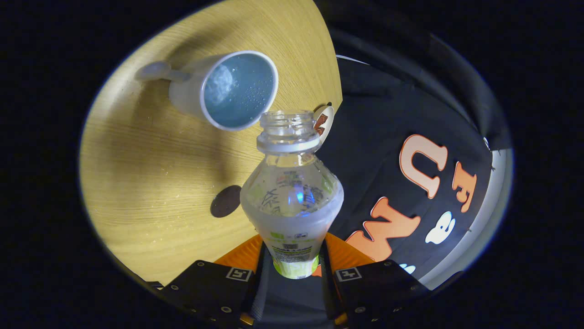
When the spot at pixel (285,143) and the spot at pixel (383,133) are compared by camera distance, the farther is the spot at pixel (383,133).
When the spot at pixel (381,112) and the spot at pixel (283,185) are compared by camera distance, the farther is the spot at pixel (381,112).
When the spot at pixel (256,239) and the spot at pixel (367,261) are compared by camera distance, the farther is the spot at pixel (256,239).
